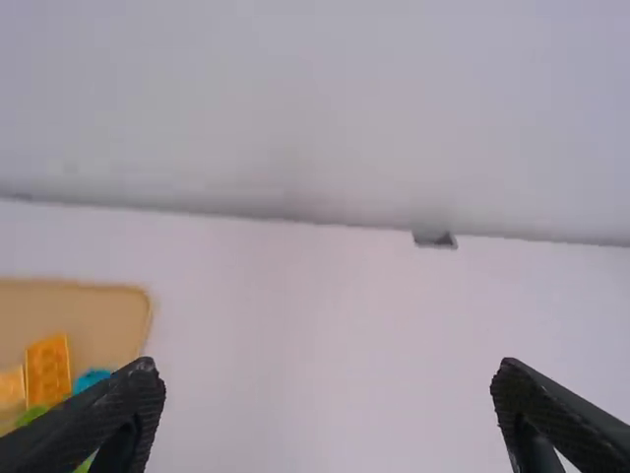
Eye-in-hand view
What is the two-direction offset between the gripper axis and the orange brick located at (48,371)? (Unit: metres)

Left: 0.242 m, then down: 0.178 m

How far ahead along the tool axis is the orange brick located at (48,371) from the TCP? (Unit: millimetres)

180 mm

